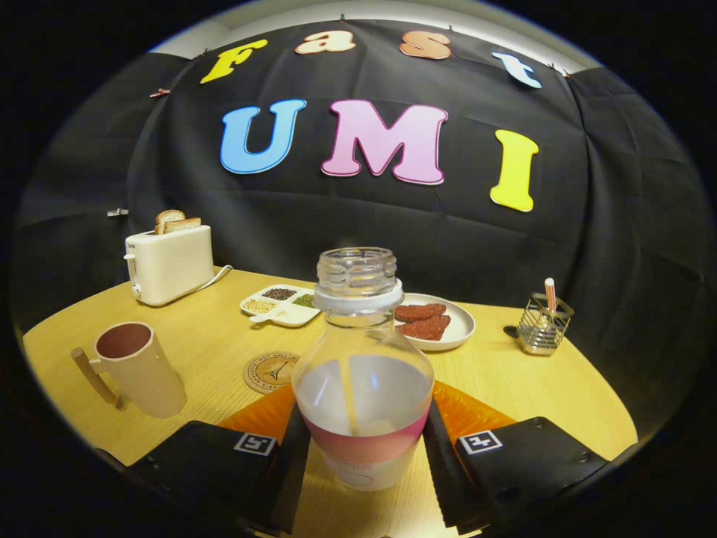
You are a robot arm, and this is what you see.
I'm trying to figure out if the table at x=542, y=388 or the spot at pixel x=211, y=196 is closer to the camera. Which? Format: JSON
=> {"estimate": "table at x=542, y=388"}
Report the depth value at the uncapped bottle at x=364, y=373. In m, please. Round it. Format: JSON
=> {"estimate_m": 0.08}
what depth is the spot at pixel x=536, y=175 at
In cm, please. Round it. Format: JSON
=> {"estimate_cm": 57}
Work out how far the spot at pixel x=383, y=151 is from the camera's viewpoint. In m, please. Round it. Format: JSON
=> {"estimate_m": 0.61}
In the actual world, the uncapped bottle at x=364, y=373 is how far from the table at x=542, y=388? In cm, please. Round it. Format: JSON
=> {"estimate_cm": 34}
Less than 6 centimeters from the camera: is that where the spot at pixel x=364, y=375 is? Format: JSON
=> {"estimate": false}
